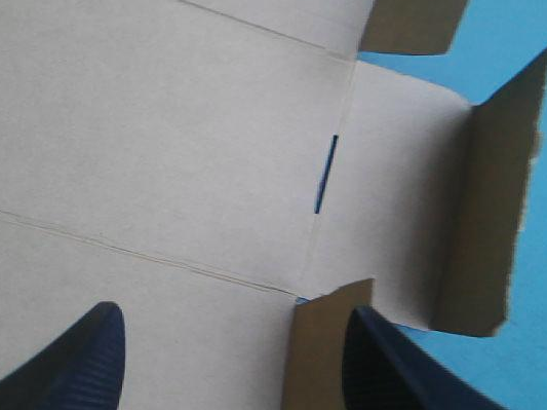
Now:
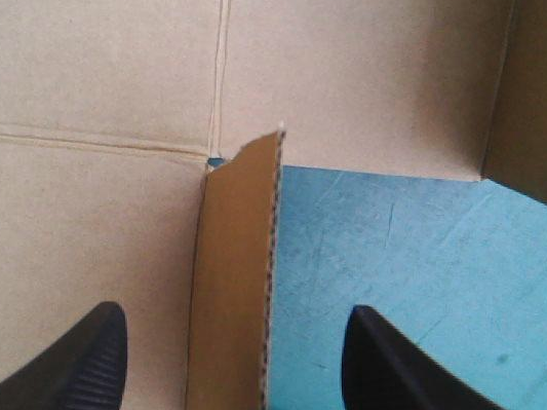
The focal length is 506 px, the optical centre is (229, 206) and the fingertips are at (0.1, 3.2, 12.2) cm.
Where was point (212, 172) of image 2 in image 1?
[305, 302]
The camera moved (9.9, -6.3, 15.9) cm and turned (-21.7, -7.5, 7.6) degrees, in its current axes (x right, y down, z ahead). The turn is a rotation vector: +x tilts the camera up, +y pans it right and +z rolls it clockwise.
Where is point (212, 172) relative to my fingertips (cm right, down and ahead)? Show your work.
In image 1: (305, 302)
Lens distortion: small
Without the rotation = (305, 302) rotated by (21.7, 7.5, -7.6) degrees = (375, 92)
Shift in x = 375 - 212 = 163 px
Pixels from centre = 375 - 229 = 146 px
Depth = (focal length × move right - pixels from centre × move ahead) / shift = (506 × 9.9 - 146 × 15.9) / 163 = (5009.4 - 2321.4) / 163 = 2688 / 163 = 16.5 cm
Right of the camera = (x - centre x) × depth / focal length = (212 - 229) × 16.5 / 506 = -0.6 cm
Down from the camera = (y - centre y) × depth / focal length = (172 - 206) × 16.5 / 506 = -1.1 cm
From the fingertips = (right, down, depth) - fingertips = (-0.6, -1.1, 16.5) - (0.1, 3.2, 12.2) = (-0.7, -4.3, 4.3) cm
Would closing now pinch that exact spot? no
